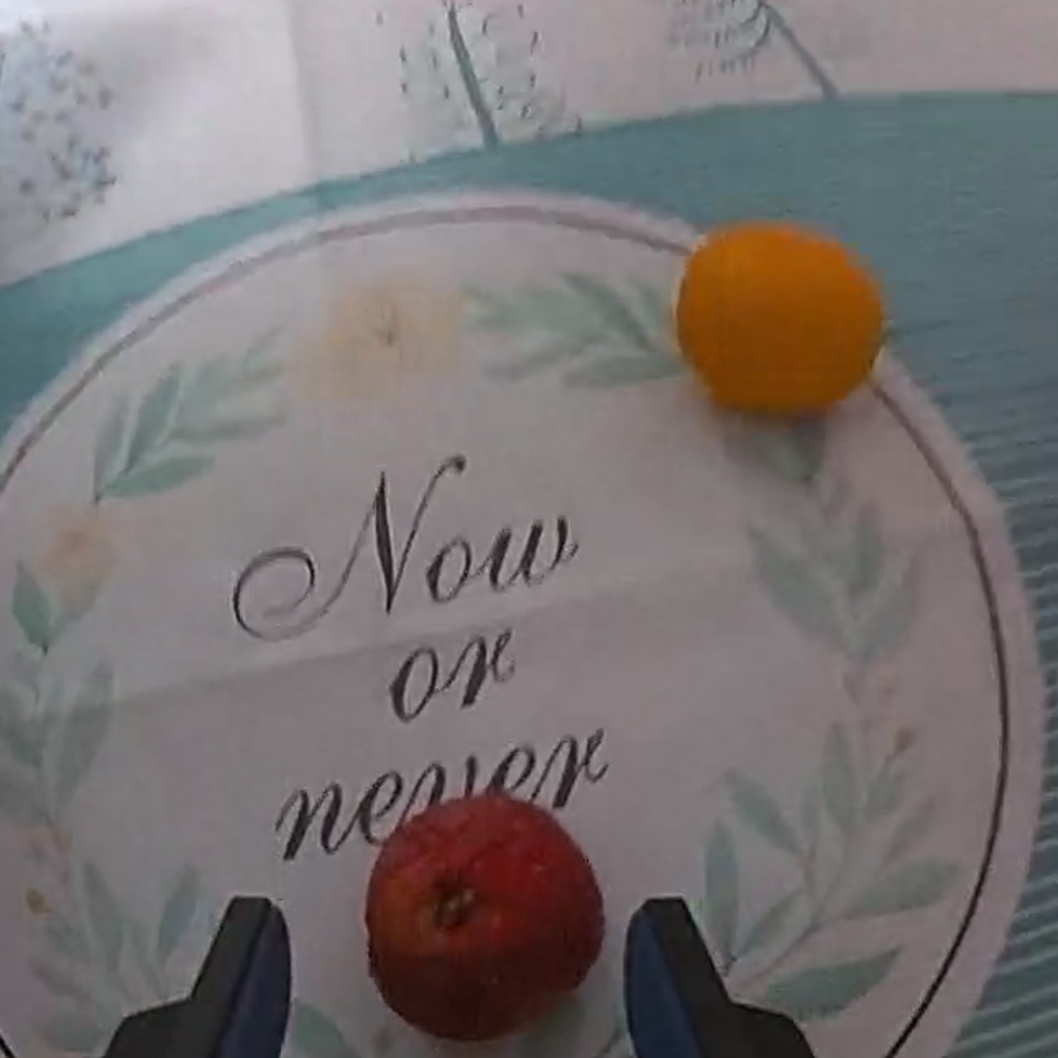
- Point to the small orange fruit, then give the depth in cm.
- (776, 317), 14 cm
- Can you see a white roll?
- No.
